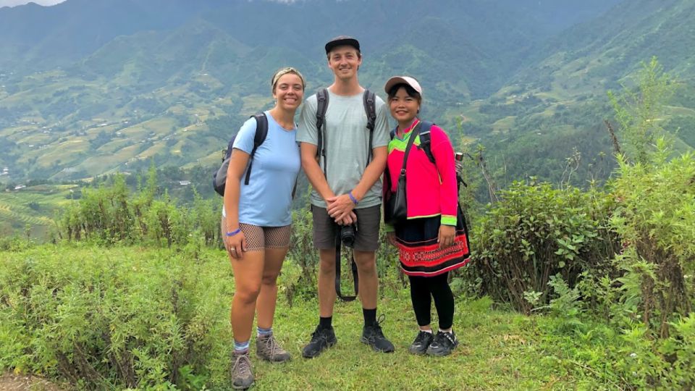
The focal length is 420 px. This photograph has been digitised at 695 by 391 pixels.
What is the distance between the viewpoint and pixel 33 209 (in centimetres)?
5203

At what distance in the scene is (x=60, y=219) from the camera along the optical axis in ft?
30.9

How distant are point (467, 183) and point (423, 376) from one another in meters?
2.55

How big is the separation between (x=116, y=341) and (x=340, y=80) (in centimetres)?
236

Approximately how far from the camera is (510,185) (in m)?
4.36

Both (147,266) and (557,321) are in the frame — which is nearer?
(557,321)

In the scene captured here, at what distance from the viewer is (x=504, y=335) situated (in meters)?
3.72

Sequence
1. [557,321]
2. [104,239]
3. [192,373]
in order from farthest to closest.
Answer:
[104,239], [557,321], [192,373]

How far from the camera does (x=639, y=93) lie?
14.9 feet

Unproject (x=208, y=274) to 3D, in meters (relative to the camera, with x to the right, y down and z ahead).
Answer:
(-2.15, 1.23, 6.55)

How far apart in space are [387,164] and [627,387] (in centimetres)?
218

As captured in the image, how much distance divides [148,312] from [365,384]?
163cm

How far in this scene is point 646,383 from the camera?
8.02 ft

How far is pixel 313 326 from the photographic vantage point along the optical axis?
4.46 metres

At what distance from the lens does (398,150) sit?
3.29 meters

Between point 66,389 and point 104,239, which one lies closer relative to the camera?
point 66,389

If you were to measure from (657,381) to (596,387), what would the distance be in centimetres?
49

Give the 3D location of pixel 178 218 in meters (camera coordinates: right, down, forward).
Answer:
(-3.43, 0.46, 8.58)

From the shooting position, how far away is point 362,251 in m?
3.43

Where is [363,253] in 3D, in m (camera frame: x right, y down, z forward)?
(0.13, 0.48, 3.46)

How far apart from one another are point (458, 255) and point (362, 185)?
3.13 ft

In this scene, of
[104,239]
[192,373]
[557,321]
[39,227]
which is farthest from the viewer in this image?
[39,227]

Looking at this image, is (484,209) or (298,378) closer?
(298,378)
